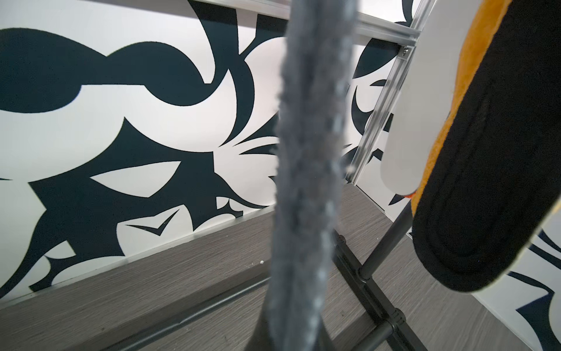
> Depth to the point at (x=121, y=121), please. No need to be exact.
Roughly 0.27 metres
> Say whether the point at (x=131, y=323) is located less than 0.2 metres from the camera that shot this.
No
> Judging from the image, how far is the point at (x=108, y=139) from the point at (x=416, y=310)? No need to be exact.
Roughly 0.60 metres
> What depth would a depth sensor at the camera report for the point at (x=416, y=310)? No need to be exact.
Roughly 0.39 metres
